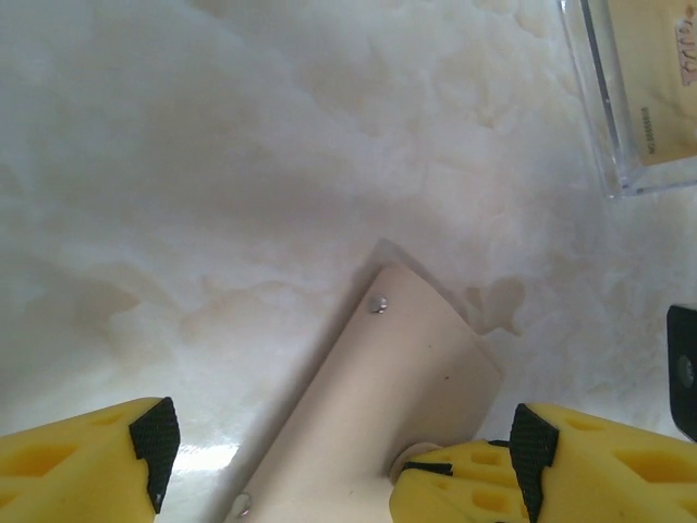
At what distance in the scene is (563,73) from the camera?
0.190 metres

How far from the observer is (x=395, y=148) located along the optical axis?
0.148 m

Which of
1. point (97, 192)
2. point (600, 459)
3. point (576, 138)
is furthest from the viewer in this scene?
point (576, 138)

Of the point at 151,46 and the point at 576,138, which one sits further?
the point at 576,138

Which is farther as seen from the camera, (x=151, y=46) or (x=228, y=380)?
(x=228, y=380)

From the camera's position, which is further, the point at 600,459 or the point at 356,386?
the point at 356,386

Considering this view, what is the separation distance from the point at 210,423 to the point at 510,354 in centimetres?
13.7

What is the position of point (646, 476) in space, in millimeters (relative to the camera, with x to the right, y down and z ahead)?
(51, 35, 71)

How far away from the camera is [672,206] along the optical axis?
264mm

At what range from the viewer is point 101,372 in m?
0.109

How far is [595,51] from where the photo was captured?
20.1 cm

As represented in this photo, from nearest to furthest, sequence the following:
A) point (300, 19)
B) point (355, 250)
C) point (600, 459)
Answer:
point (600, 459) < point (300, 19) < point (355, 250)

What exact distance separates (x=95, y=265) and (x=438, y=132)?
119mm

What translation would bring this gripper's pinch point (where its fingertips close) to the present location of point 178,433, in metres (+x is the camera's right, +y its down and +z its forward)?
(-0.037, 0.003, 0.001)

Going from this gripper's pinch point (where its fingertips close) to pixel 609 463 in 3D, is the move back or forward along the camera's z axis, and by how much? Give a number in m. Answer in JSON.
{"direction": "back", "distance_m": 0.030}

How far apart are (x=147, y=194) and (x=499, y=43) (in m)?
0.143

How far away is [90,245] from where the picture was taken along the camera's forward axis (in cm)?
10.4

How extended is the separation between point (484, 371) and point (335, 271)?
77mm

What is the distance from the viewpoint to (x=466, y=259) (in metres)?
0.173

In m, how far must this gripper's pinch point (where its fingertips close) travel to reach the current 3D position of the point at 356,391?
0.043

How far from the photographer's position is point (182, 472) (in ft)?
0.405

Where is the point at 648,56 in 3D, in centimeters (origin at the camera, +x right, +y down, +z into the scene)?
(14.2, -9.7, 19.6)

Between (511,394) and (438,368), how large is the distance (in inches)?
2.75

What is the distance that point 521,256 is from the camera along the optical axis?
0.192 metres

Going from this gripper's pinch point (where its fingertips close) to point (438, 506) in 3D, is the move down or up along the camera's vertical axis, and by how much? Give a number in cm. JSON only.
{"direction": "down", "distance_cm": 3.4}

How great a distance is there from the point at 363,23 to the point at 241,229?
0.076m

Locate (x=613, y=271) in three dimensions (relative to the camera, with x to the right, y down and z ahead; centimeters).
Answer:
(15.2, 0.4, 23.7)
